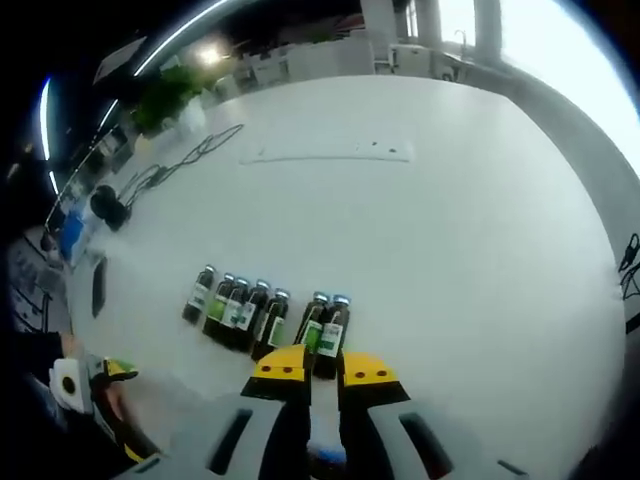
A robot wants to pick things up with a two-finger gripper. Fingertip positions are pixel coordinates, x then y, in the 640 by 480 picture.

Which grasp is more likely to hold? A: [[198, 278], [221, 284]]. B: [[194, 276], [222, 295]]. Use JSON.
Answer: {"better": "A", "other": "blocked"}

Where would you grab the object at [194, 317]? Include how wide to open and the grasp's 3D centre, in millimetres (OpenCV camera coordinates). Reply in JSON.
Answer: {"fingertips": [[186, 325], [221, 266]], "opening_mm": 81, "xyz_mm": [-142, 55, 198]}

